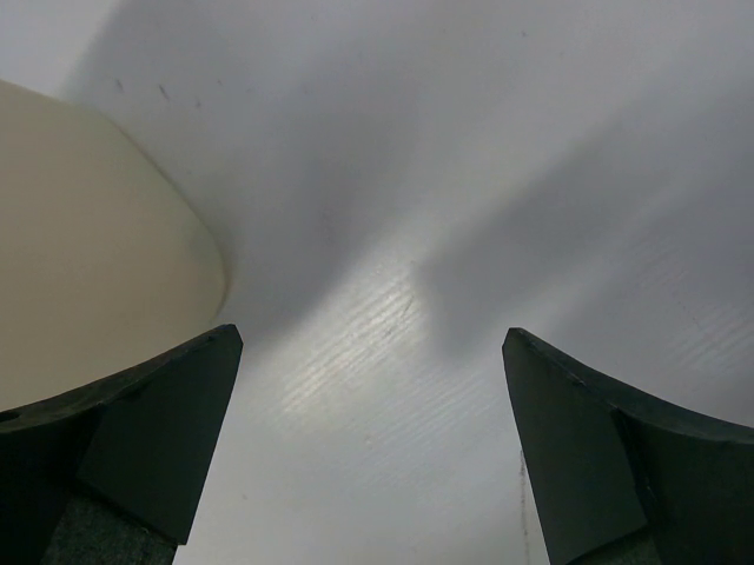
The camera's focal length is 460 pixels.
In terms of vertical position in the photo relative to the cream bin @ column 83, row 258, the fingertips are further down.
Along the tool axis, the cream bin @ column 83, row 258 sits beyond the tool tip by 4.7 centimeters.
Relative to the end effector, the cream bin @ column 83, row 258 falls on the left.
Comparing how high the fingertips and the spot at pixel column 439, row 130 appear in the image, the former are lower.
